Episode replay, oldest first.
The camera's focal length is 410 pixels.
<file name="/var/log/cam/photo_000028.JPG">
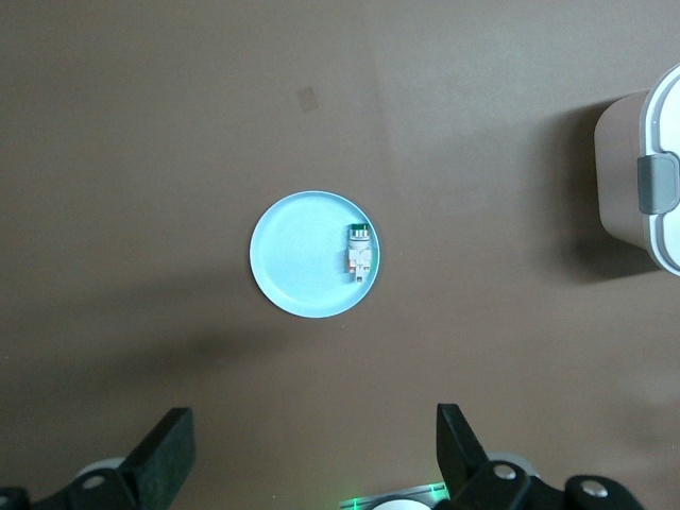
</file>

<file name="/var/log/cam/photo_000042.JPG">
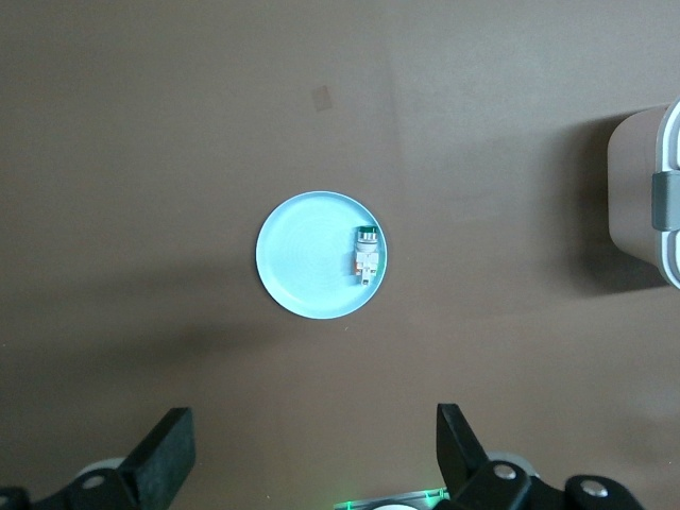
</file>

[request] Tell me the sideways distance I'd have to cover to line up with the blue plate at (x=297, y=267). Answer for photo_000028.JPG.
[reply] 0.057 metres to the left.
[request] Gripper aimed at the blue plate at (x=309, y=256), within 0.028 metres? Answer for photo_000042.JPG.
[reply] Nope.
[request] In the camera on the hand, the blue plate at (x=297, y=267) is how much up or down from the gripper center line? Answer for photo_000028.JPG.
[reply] 0.012 metres up.
